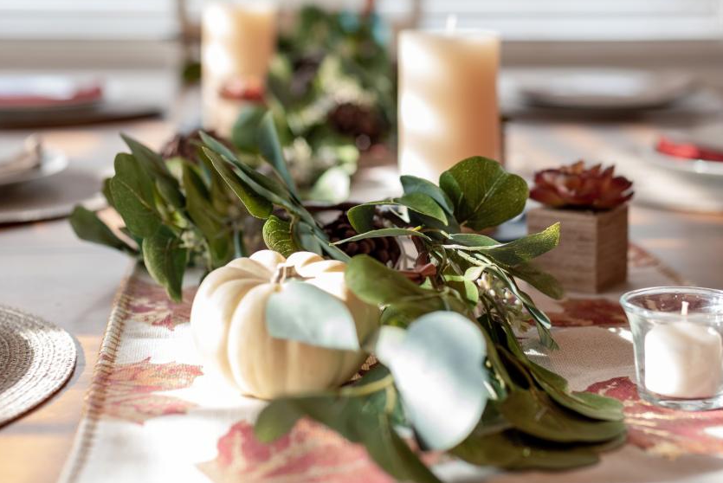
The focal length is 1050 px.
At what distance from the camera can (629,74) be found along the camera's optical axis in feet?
7.42

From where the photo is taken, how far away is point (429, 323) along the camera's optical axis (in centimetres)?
45

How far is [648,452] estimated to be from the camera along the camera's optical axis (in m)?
0.49

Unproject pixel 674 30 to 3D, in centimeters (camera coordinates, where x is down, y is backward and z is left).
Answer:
(-66, -327, -98)

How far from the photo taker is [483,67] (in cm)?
97

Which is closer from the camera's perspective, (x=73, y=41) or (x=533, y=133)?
(x=533, y=133)

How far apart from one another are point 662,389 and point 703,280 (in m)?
0.32

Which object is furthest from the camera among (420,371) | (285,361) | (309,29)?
(309,29)

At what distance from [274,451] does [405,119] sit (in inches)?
21.8

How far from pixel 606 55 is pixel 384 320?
109 inches

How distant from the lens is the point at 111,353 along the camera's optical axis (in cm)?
64

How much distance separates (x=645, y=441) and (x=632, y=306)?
8 cm

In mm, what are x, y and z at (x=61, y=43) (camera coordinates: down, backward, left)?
(-564, -3005, 856)

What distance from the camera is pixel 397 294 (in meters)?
0.51

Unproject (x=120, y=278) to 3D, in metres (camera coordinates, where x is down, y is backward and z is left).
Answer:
(0.03, -0.86, 0.20)

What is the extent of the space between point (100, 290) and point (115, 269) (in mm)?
72

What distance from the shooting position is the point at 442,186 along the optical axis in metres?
0.64

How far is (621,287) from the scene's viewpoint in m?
0.81

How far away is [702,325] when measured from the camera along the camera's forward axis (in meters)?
0.54

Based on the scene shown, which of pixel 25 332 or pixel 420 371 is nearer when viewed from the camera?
pixel 420 371

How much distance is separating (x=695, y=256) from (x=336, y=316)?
0.53 meters

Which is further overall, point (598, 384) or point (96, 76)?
point (96, 76)

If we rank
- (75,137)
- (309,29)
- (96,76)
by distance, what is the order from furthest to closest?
(96,76), (309,29), (75,137)
